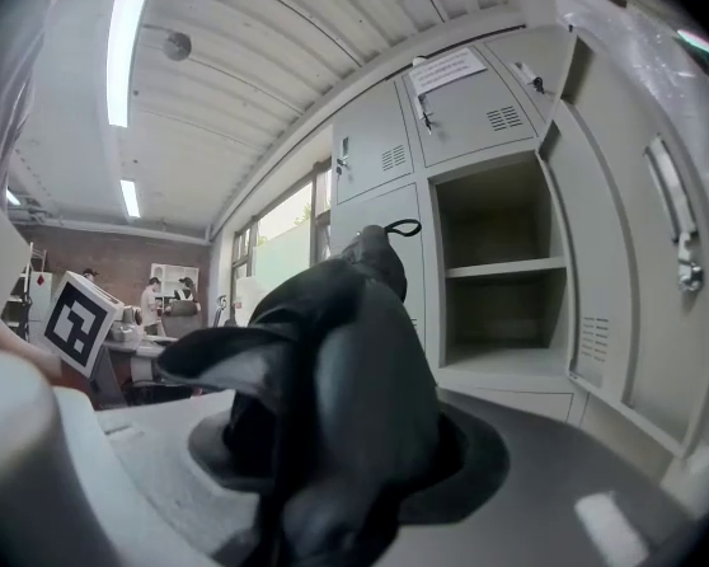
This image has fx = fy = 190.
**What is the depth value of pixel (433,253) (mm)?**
390

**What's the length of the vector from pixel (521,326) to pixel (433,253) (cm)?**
50.1

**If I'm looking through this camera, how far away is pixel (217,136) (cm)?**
159.4

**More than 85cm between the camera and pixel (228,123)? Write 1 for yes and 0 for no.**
1

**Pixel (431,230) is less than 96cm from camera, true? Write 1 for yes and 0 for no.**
1

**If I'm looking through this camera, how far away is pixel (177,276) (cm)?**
317.6

